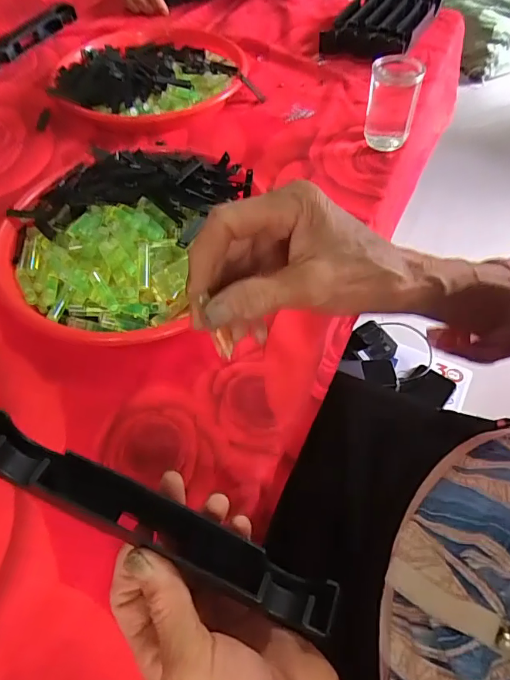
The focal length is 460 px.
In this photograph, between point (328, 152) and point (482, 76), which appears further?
point (482, 76)

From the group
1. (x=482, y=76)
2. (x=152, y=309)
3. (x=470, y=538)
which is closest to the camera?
(x=470, y=538)

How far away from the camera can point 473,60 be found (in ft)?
6.52

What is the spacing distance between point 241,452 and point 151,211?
0.23 metres

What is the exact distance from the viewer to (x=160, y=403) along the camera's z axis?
0.35m

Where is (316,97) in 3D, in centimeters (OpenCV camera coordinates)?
(7.9, -31.3, 58.9)

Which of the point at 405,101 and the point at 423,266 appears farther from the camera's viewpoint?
the point at 405,101

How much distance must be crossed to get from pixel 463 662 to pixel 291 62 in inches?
27.46

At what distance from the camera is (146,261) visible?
1.303 feet

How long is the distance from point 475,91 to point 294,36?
60.33 inches

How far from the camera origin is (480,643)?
0.22m

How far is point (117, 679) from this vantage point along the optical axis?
0.26 metres

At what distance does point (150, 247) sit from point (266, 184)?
0.18m

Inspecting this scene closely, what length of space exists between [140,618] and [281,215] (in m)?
0.22

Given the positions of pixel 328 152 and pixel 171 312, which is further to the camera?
pixel 328 152

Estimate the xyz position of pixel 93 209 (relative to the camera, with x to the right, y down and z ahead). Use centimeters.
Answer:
(-14.9, -12.0, 42.0)

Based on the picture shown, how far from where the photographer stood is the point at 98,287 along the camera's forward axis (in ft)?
1.24

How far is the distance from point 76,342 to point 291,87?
479 mm

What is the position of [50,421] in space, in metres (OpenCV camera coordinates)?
(-0.158, 0.063, 0.354)

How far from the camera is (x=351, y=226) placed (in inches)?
9.33

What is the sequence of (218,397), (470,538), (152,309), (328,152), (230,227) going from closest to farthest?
(230,227), (470,538), (218,397), (152,309), (328,152)

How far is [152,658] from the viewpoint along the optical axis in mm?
222

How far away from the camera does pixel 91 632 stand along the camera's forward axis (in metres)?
0.27
